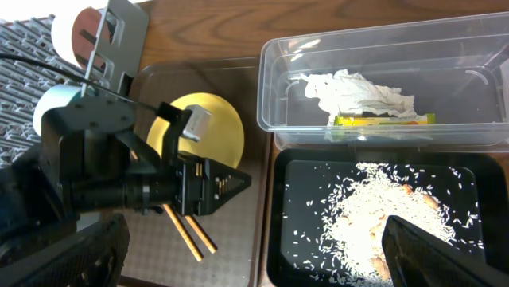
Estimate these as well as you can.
Quick one: lateral offset from the jaws to the black tray located at (297, 178)? A rough figure will do.
0.07 metres to the right.
how far ahead along the gripper direction is the black tray located at (297, 178)
A rough figure will do.
0.26 metres.
